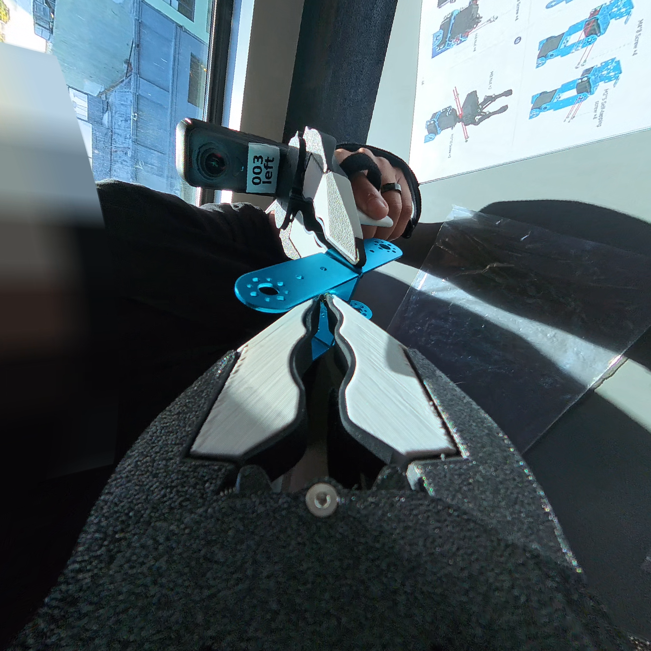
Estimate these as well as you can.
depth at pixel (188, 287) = 13.3 inches
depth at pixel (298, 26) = 56.2 inches
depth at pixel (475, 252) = 10.6 inches
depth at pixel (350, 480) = 14.1 inches
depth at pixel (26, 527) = 8.0 inches
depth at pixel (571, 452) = 8.8 inches
